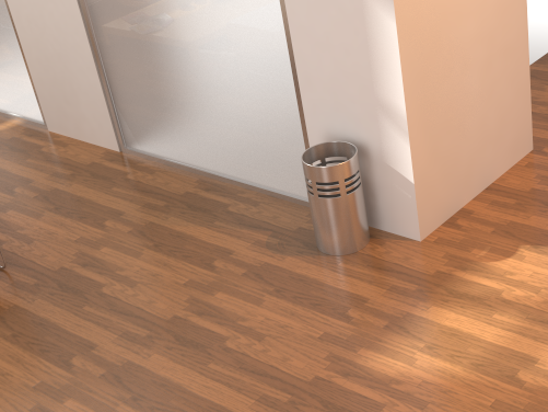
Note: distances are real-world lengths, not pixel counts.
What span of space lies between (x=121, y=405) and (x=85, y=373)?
29cm

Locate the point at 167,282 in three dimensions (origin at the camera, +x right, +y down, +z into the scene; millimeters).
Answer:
(-470, 341, 4400)

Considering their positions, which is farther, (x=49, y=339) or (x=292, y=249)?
(x=292, y=249)

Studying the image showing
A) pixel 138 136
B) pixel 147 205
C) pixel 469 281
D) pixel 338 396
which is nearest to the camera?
pixel 338 396

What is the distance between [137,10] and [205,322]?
1794 mm

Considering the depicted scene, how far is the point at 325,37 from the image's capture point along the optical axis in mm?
4152

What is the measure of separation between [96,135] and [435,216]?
2338 mm

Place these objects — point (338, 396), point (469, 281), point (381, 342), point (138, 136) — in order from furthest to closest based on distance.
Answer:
point (138, 136) → point (469, 281) → point (381, 342) → point (338, 396)

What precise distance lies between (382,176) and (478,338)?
96 centimetres

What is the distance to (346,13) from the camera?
4.00 metres

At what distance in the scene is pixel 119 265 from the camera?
4.60 m

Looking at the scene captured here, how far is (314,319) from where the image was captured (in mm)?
3949

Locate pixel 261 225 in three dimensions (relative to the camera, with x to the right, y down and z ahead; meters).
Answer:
(-0.06, 0.09, 4.71)

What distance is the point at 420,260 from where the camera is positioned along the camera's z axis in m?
4.19

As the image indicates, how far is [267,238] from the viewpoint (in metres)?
4.59

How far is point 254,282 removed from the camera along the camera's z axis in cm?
428

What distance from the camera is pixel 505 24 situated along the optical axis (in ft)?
14.6

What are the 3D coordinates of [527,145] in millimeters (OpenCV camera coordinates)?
(1291, -311, 4853)

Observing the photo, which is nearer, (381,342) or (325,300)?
(381,342)

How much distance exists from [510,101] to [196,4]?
1570mm

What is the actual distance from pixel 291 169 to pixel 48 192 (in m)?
1.47

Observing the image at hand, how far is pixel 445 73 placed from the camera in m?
4.17

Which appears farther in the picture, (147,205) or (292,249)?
(147,205)
